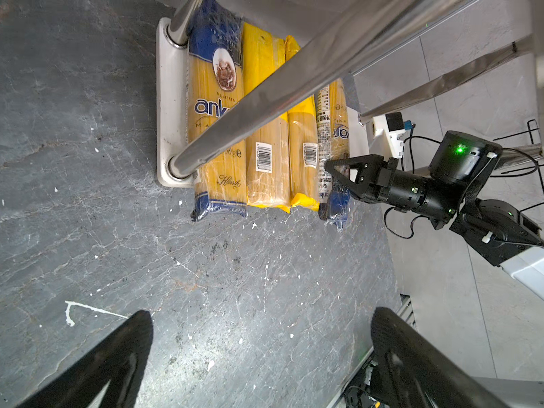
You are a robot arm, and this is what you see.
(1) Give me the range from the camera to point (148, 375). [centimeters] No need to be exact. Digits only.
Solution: 28
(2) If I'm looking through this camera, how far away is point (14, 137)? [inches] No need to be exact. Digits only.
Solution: 9
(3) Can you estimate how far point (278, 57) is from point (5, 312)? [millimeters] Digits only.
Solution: 431
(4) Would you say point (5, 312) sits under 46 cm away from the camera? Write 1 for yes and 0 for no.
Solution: 1
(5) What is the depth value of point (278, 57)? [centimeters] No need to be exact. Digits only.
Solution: 36
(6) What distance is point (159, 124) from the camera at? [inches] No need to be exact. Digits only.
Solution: 10
